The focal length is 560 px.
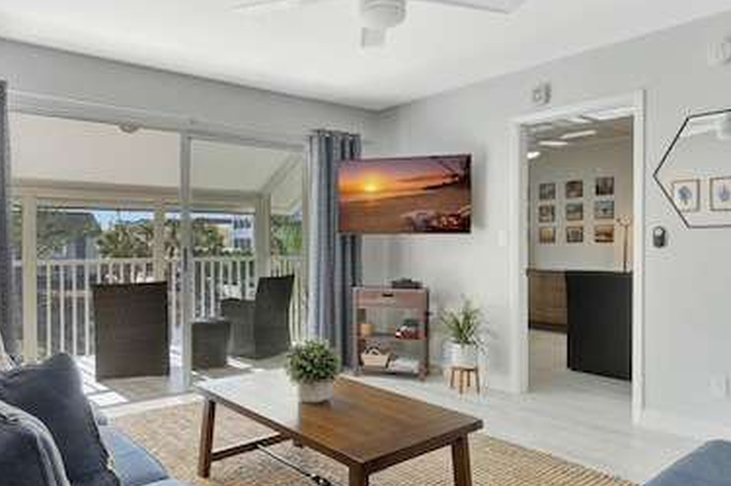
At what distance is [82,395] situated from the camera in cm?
125

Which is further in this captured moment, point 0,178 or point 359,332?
point 359,332

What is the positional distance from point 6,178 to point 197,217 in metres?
1.38

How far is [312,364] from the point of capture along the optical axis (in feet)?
7.78

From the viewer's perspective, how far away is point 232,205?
4.68 m

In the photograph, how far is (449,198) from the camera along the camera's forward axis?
4648mm

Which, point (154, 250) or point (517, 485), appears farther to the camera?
point (154, 250)

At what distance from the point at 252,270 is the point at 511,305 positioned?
2.19m

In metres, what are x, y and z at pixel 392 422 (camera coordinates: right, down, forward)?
(0.10, 0.70, 2.16)

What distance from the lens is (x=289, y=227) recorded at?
16.5 ft

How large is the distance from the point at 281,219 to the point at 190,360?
1489 millimetres

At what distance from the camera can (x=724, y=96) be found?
3309 millimetres

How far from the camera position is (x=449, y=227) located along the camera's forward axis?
4.65 m

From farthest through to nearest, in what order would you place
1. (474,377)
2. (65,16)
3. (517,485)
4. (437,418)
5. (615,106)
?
(474,377)
(615,106)
(65,16)
(517,485)
(437,418)

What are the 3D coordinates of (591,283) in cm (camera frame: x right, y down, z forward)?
(188, 35, 482)

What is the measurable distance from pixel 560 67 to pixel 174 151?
349cm

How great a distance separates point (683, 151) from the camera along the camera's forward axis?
346 cm

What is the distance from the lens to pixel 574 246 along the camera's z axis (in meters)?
7.52

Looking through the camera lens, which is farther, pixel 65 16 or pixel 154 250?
pixel 154 250

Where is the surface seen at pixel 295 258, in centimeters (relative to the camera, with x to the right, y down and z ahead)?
(-65, 15, 505)

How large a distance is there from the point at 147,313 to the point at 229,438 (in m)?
1.76

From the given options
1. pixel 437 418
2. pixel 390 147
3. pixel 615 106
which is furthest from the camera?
pixel 390 147

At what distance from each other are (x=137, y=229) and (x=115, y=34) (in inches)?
96.8
